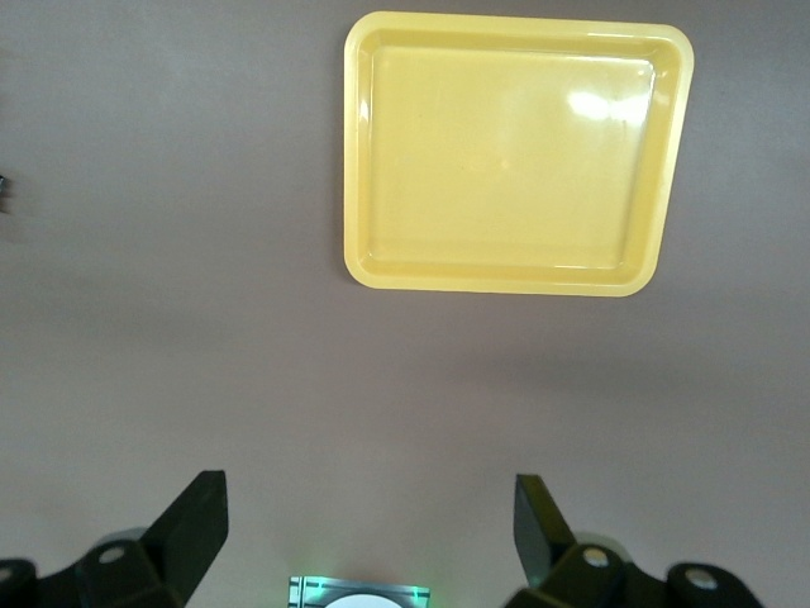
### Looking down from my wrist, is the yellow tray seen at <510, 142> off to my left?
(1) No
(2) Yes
(1)

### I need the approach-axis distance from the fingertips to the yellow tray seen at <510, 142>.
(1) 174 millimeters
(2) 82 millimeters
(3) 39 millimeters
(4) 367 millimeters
(4)

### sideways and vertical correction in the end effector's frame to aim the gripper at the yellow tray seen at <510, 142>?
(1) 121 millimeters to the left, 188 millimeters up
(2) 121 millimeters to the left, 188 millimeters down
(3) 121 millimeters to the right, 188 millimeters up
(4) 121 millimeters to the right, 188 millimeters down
(3)

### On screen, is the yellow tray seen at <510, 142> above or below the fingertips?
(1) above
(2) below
(1)

